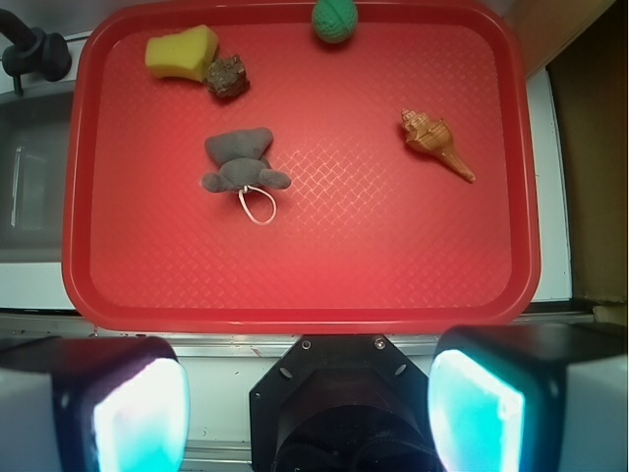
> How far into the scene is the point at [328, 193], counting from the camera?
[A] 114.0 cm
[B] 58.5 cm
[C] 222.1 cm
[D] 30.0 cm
D
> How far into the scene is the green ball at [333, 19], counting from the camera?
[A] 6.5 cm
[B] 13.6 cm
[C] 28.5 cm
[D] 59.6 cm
C
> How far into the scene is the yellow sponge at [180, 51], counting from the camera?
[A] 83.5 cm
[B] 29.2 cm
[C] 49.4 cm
B
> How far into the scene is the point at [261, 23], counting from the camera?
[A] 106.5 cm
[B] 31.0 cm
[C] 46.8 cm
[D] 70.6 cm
B
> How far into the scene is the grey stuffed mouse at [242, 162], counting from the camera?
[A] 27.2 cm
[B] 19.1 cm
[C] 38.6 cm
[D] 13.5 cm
A
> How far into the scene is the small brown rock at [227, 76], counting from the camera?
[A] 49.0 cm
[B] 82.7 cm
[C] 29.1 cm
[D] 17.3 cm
C
